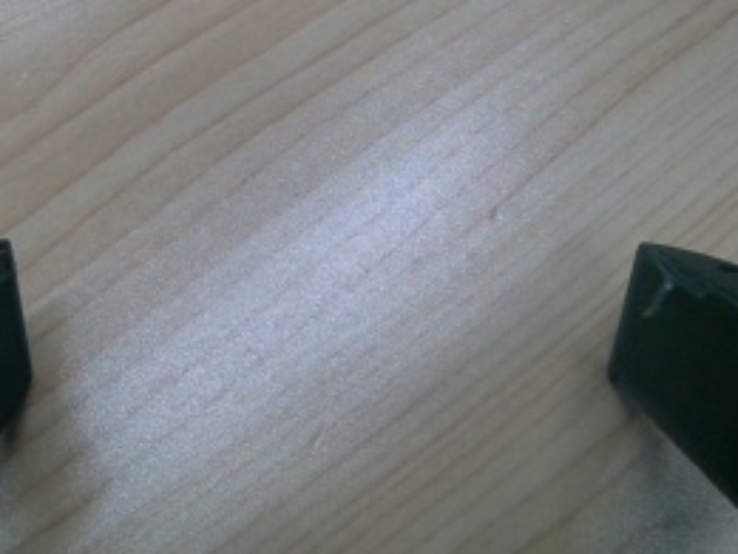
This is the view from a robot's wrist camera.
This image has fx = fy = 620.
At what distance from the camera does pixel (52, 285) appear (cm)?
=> The camera is 9.6 centimetres from pixel (52, 285).
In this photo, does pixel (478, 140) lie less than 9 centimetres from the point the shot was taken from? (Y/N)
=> N
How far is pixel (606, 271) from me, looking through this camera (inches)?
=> Approximately 4.4 inches.
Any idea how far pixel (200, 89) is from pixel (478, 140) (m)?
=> Roughly 0.054 metres in a straight line.
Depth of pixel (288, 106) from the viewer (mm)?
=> 117 millimetres.
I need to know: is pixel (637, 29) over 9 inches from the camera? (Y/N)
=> N
